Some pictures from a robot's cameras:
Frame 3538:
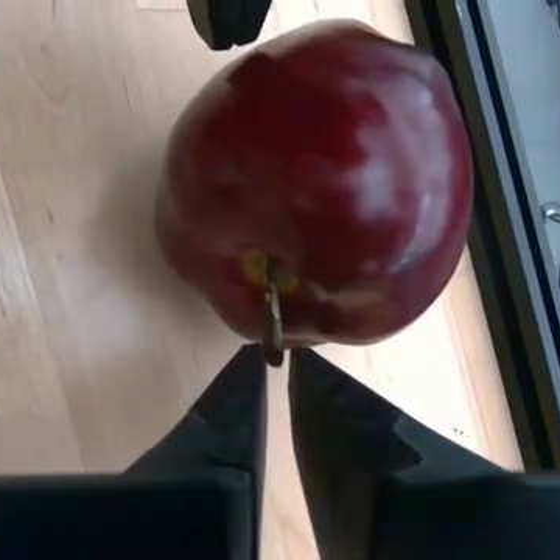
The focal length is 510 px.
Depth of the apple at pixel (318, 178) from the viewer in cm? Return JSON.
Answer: {"value_cm": 9.1}
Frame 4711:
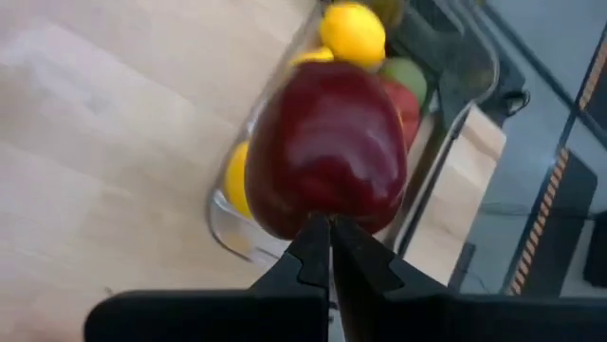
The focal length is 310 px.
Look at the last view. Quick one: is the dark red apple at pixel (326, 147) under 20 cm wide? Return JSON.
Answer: {"value": true}
